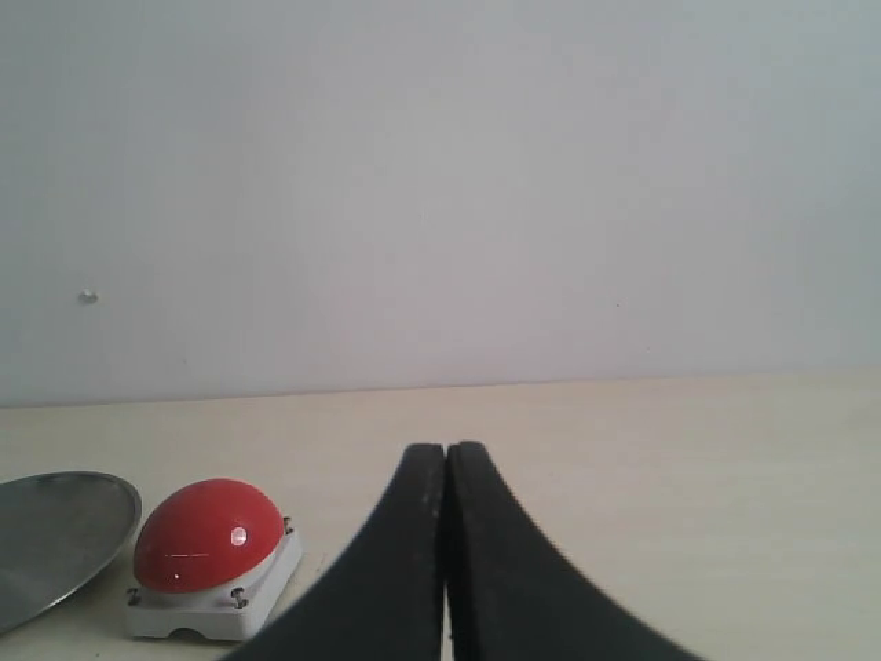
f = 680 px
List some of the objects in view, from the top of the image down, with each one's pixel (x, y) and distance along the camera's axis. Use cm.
gray metal bowl: [58, 532]; 51.9 cm
red dome push button: [215, 557]; 39.6 cm

